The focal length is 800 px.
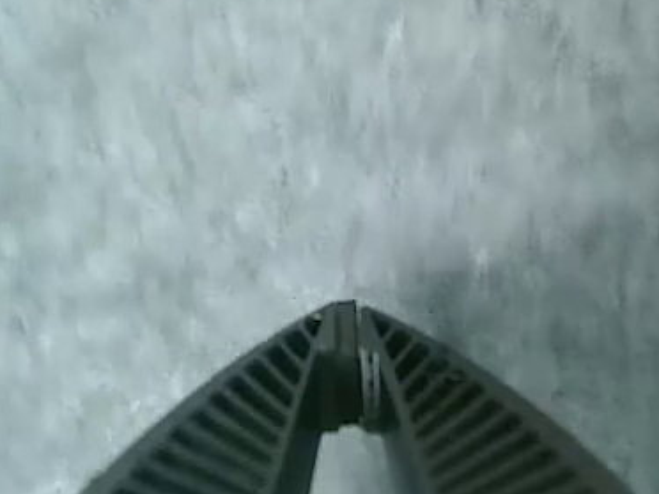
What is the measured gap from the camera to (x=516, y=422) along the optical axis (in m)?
0.100

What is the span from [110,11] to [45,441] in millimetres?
104

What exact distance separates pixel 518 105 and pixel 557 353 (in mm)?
58

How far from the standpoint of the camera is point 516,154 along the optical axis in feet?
0.590

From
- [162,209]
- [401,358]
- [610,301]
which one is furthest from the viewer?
[162,209]

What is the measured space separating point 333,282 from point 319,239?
0.41 inches

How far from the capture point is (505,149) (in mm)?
180

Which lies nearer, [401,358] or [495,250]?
[401,358]

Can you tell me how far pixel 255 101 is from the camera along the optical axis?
193mm

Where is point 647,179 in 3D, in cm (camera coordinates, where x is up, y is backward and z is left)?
(1.5, -17.4, -7.1)

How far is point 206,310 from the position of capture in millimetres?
180

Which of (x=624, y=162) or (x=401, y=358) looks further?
(x=624, y=162)

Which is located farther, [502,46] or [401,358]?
[502,46]

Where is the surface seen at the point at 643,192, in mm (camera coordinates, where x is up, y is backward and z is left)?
(12, -173, -70)

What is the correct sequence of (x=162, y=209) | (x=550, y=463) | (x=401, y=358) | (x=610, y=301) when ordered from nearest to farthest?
1. (x=550, y=463)
2. (x=401, y=358)
3. (x=610, y=301)
4. (x=162, y=209)

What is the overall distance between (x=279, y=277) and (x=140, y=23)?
0.249ft

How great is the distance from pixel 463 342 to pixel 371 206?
37 mm

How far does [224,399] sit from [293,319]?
0.224 feet

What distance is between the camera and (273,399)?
0.109 metres

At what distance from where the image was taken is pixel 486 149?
0.594 feet

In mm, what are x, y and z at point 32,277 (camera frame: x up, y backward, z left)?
(-6, -189, 66)

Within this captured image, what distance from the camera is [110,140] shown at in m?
0.195

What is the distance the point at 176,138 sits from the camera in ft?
0.634
